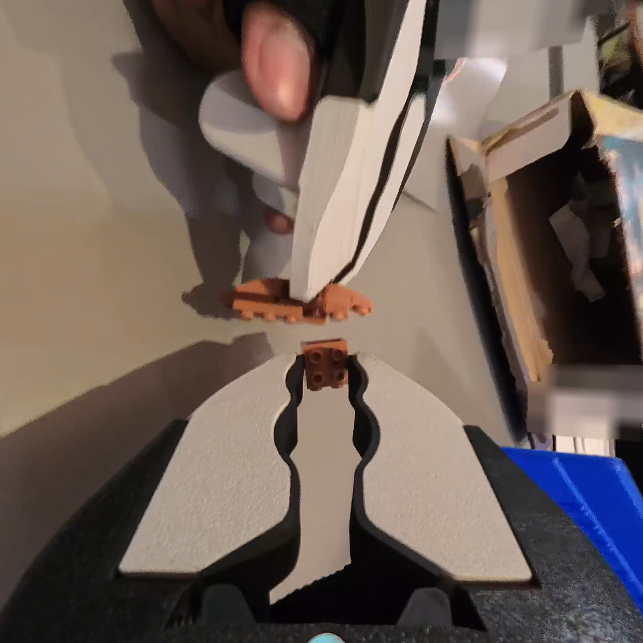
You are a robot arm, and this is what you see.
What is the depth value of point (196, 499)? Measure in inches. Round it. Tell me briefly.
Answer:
Close to 3 inches.
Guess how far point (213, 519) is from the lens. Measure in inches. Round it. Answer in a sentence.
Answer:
I'd say 3 inches.
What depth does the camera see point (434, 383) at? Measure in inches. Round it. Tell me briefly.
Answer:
Depth: 10 inches.
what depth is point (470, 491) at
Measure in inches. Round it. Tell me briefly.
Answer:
3 inches.
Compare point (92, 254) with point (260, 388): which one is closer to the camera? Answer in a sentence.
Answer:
Point (260, 388) is closer to the camera.
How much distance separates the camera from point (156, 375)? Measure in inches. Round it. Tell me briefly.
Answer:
About 6 inches.
